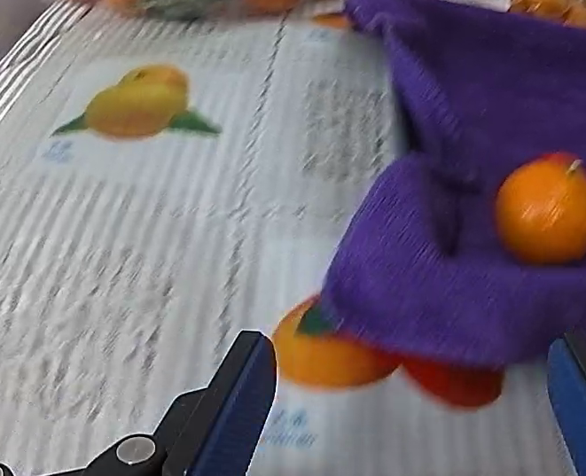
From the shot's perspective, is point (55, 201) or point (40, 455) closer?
point (40, 455)

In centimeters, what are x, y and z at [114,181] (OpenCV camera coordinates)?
(-8.1, -2.4, 23.5)

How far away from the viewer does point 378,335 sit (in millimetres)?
181

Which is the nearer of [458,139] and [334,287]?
[334,287]

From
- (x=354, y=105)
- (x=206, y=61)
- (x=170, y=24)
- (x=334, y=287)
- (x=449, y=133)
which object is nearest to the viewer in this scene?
(x=334, y=287)

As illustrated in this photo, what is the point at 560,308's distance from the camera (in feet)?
0.52

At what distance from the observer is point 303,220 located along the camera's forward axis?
223mm

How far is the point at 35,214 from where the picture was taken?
22.1cm

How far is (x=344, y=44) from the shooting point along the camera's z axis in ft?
1.04

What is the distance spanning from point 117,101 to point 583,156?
0.25 meters

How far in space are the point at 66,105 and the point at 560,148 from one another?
0.27 metres

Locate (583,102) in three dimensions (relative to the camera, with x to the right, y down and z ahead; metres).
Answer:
(0.174, -0.082, 0.289)

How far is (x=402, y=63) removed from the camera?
0.727 feet

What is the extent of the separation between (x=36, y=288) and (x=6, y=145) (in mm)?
96

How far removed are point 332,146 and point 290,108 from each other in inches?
1.40

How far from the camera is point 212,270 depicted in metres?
0.21

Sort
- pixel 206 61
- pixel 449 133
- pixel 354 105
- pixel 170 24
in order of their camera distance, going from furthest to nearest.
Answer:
pixel 170 24
pixel 206 61
pixel 354 105
pixel 449 133

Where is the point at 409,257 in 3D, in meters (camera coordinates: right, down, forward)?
(0.036, 0.006, 0.168)

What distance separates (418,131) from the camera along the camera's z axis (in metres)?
0.22

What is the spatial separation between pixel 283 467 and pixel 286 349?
4.2 centimetres

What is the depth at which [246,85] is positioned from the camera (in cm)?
28.6

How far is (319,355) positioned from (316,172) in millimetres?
90

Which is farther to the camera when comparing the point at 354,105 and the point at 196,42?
the point at 196,42
